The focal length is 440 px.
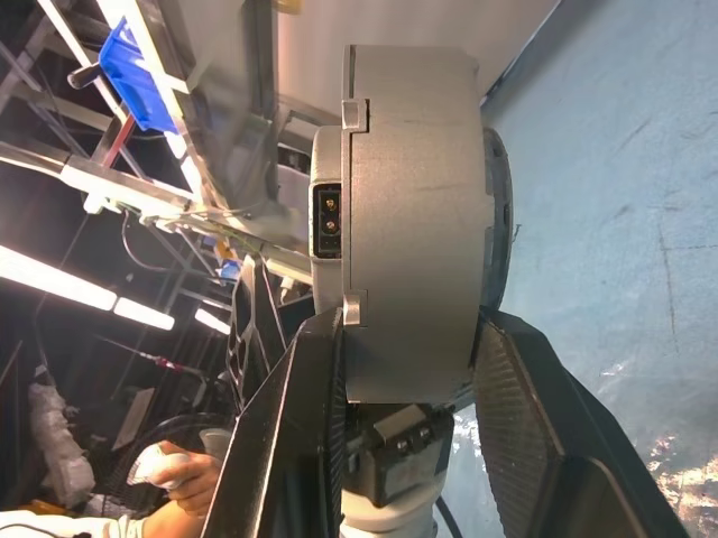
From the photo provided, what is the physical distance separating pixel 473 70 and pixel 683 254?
7.60 inches

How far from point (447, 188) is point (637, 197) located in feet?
0.81

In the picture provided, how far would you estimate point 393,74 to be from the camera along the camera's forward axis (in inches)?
3.72

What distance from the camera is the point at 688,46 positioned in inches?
11.17

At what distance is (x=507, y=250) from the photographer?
102mm

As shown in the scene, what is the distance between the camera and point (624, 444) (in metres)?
0.06

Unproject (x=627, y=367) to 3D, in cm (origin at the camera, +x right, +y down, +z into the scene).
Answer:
(14.5, 5.2, 23.4)

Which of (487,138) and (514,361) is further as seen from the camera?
(487,138)

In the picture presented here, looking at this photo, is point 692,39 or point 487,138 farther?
point 692,39

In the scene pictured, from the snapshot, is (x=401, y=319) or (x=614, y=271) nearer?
(x=401, y=319)

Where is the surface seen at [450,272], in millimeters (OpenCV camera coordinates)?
(18, 0, 85)

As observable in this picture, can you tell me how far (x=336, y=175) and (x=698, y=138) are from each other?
0.818 ft

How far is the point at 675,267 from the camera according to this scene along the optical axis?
8.87 inches

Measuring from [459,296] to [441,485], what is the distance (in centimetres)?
13.3

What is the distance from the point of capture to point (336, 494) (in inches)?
2.75

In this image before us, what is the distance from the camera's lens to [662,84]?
0.956 feet

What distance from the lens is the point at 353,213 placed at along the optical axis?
85mm

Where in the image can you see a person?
(168, 472)
